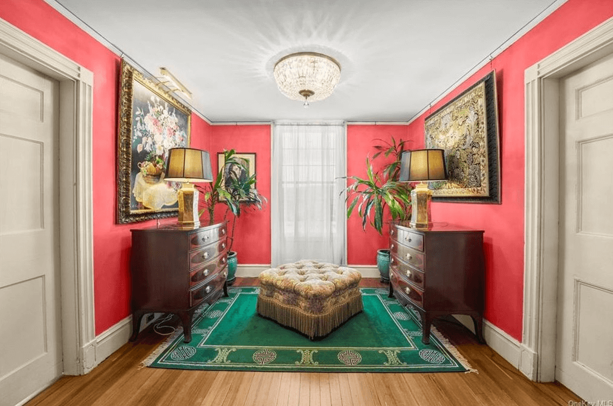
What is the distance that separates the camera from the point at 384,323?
2.56m

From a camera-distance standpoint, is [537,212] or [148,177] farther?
[148,177]

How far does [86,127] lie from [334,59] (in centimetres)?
204

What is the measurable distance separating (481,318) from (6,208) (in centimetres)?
354

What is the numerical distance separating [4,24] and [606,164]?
3470 millimetres

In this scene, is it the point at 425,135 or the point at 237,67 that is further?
the point at 425,135

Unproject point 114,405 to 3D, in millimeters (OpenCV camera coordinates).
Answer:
(-1178, 1244, 1550)

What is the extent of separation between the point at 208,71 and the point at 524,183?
2.91 meters

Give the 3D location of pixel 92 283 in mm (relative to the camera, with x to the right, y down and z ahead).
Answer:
(-1600, 604, 1892)

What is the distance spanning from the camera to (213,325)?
2535mm

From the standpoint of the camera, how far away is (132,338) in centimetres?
224

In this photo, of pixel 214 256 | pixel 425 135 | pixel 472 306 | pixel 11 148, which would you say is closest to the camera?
pixel 11 148

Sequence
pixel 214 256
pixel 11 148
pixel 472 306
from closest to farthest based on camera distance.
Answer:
pixel 11 148, pixel 472 306, pixel 214 256

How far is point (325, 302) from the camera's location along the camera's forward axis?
7.58 ft

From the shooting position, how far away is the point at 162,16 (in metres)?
1.75

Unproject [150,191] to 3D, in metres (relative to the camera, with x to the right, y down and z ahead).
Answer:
(-1.58, -0.11, 2.56)

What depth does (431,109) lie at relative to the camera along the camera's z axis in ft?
11.0

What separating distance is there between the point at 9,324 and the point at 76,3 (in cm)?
205

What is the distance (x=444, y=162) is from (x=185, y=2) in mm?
2463

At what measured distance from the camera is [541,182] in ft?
5.71

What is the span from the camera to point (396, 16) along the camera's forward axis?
1.75 metres

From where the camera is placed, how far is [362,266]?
163 inches
